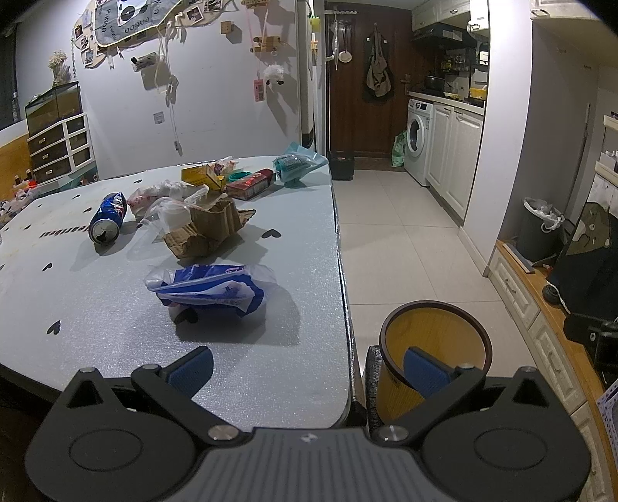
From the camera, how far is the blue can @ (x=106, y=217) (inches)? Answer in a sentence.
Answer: The z-distance from the camera to the blue can @ (x=106, y=217) is 15.0 in.
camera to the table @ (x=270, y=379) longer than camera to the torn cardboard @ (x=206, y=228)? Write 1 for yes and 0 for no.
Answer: 0
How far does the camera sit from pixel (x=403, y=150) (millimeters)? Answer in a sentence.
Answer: In this image, the depth of pixel (x=403, y=150) is roughly 2885 mm.
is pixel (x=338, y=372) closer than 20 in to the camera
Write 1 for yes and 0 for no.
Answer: 1
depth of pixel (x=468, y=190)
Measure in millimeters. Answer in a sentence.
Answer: Seen from the camera, pixel (x=468, y=190) lies at a depth of 1674 mm.
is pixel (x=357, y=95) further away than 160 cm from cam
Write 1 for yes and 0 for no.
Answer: 1
